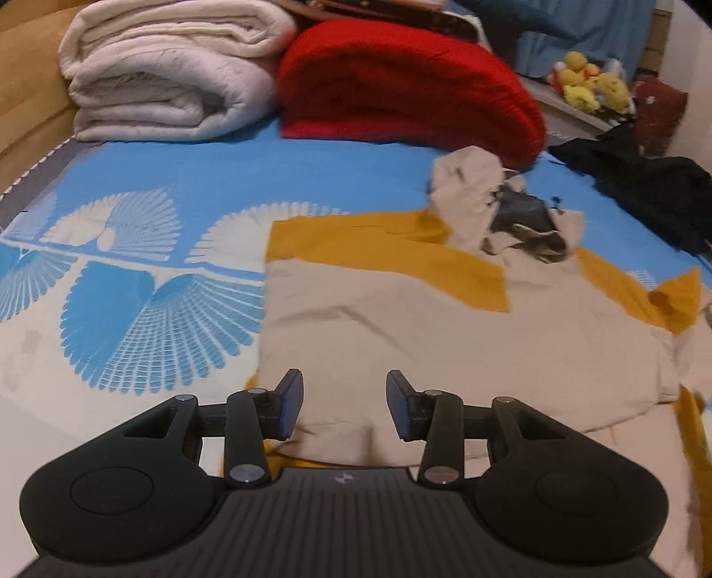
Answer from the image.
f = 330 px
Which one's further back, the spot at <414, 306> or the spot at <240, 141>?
The spot at <240, 141> sits farther back.
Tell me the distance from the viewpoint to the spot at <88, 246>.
0.361 m or so.
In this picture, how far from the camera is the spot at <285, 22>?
Depth: 0.489 m.
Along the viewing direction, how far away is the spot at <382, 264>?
That's 0.335 m.
